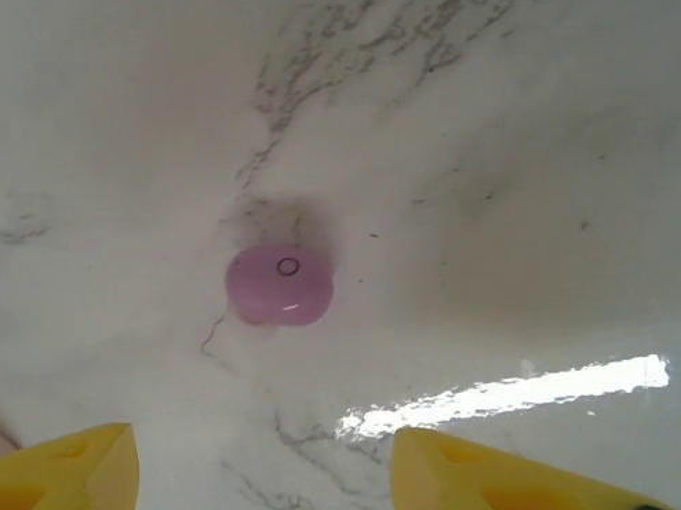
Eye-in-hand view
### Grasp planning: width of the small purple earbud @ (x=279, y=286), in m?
Approximately 0.021 m.

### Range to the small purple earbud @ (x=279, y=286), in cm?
The depth is 10.1 cm.

